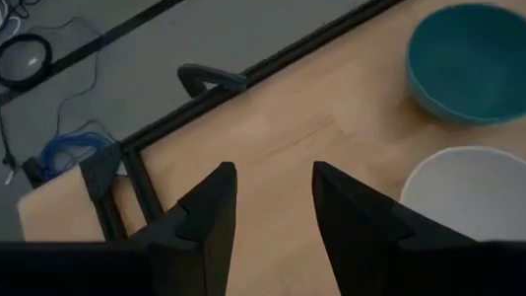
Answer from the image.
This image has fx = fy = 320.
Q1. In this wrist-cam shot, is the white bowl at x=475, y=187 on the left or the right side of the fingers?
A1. right

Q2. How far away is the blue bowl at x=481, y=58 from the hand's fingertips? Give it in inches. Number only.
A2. 16.2

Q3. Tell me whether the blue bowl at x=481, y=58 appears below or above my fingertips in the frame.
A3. above

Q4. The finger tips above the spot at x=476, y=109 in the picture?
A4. no

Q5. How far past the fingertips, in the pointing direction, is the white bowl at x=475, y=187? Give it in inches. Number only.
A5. 8.0

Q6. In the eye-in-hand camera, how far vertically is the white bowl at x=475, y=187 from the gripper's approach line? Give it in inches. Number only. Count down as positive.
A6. 5.1

